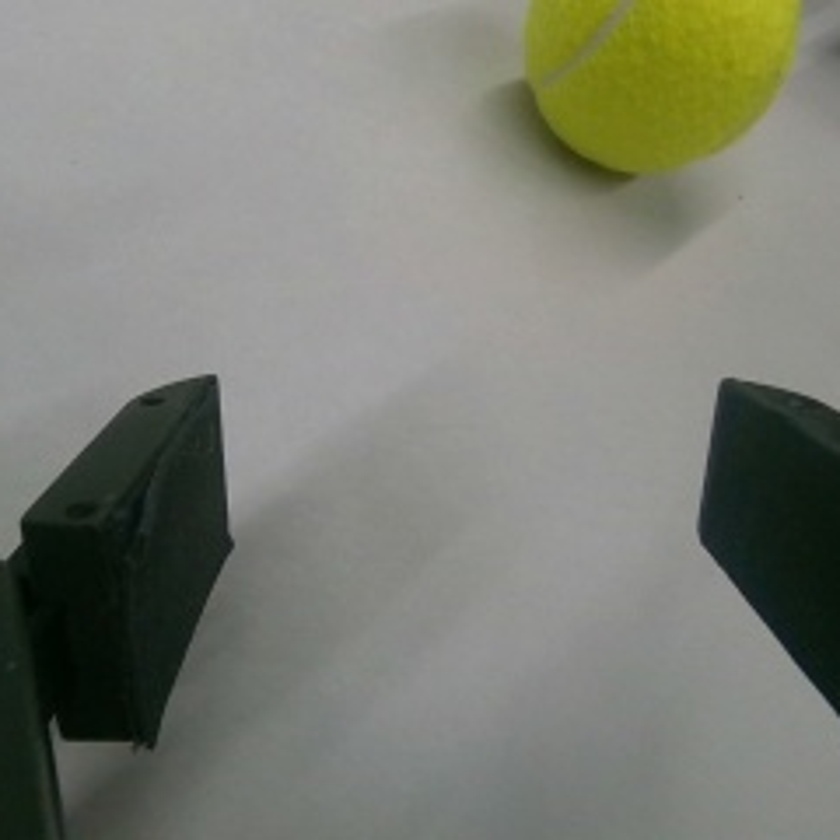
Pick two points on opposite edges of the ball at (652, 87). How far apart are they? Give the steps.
Actual size ~ 6.0 cm
Endpoints: (530, 87), (782, 87)
Size in pixels = 782 - 530 = 252 px
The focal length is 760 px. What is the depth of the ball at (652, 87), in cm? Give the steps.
Distance from the camera = focal length * actual size / size in pixels = 760 * 6.0 / 252 = 18.1 cm
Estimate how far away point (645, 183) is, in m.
0.22
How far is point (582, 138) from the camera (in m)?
0.20
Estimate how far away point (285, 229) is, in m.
0.17
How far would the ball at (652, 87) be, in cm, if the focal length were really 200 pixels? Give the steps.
Distance from the camera = focal length * actual size / size in pixels = 200 * 6.0 / 252 = 4.8 cm
